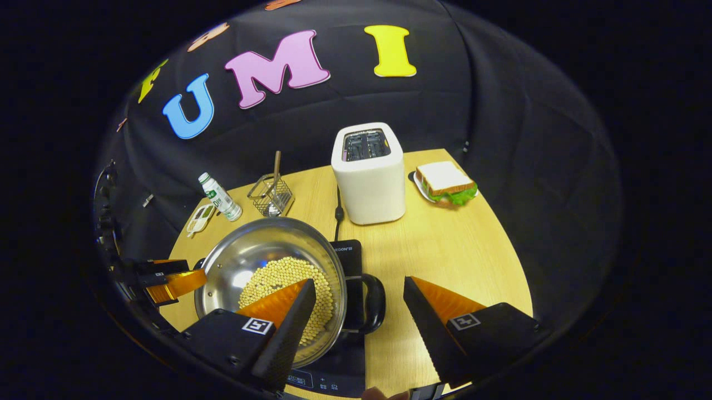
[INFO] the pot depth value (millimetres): 261
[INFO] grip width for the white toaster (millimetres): 113
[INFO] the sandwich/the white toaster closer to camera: white toaster
